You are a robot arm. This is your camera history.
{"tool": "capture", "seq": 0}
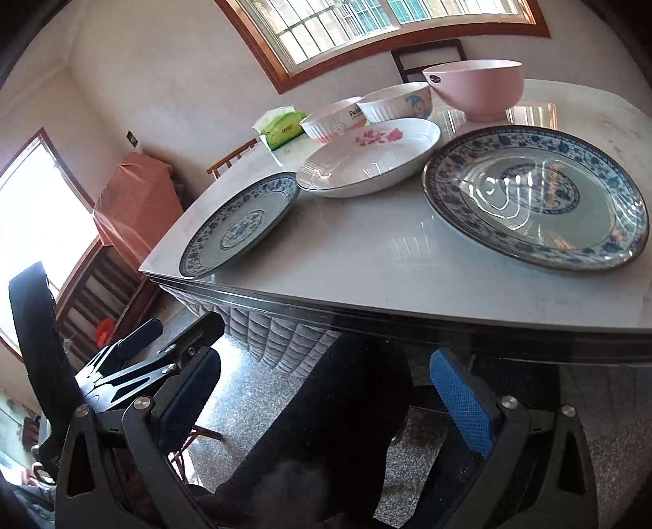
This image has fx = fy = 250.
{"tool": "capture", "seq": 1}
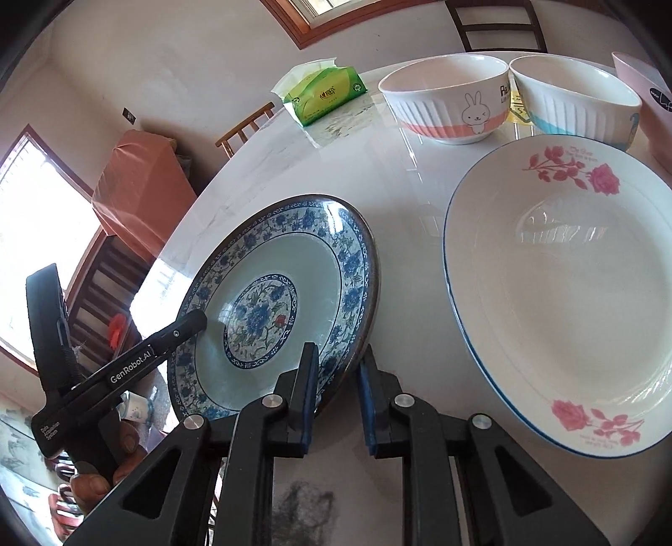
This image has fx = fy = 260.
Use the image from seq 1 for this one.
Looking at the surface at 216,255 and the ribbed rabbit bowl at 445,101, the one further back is the surface at 216,255.
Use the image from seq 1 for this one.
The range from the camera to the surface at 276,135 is 0.451 m.
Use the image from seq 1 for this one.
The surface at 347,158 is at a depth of 0.248 m.
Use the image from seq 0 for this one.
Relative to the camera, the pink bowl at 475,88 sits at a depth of 0.194 m.
